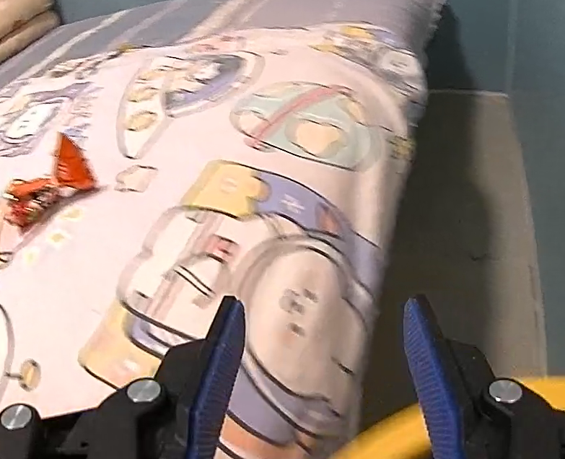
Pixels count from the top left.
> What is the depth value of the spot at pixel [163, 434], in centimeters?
7.4 cm
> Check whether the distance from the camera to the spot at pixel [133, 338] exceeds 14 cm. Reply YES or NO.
YES
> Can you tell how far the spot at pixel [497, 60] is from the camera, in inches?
55.8 in
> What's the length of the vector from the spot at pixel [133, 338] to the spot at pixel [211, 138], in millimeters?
266 mm
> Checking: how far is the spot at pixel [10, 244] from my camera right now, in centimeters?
46.3 cm
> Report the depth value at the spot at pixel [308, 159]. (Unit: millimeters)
456 mm
